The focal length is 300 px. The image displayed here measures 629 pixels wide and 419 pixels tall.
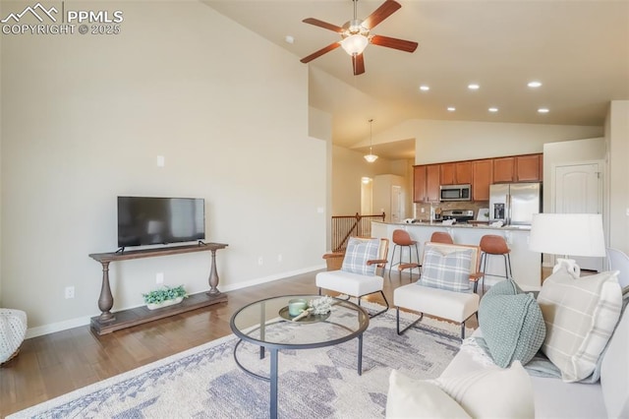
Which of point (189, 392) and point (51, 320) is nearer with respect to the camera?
point (189, 392)

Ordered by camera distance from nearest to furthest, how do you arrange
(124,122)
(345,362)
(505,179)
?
(345,362) < (124,122) < (505,179)

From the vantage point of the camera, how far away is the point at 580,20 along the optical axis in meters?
2.83

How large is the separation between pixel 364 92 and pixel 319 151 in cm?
181

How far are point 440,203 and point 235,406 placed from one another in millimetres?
7717

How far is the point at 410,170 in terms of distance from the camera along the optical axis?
12.2 metres

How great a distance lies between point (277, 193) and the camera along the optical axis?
17.3 ft

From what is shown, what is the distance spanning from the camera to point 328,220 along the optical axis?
26.4ft

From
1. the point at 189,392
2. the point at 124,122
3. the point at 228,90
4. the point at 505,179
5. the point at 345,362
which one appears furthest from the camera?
the point at 505,179

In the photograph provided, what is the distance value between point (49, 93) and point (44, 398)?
274cm

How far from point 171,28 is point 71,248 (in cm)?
291

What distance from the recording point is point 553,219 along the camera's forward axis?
201 centimetres

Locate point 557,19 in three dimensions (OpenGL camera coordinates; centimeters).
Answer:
(232, 181, -288)

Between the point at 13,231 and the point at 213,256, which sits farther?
the point at 213,256

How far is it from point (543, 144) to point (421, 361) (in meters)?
6.41

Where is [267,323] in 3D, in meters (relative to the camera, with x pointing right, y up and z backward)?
(-0.35, -0.85, -2.27)

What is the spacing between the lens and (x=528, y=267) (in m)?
4.43

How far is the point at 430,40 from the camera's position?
3.78 meters

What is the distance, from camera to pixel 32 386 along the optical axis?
213 cm

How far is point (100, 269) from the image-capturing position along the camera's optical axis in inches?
131

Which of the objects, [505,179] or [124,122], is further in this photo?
[505,179]

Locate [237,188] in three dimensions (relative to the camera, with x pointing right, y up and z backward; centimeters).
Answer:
(-119, 33, -466)

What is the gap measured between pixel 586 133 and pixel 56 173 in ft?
29.5
